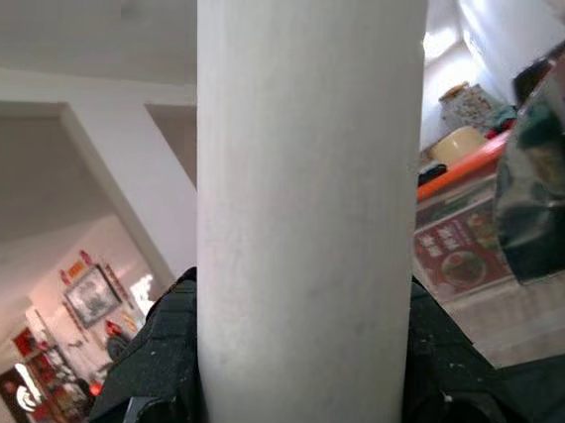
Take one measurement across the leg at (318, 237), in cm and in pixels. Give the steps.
Actual span ≈ 3.3 cm
Edge pixels: (197, 237), (411, 237)
Span in pixels = 411 - 197 = 214 px
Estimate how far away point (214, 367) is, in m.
0.062
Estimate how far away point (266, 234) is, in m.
0.056
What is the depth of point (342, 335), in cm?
5.6
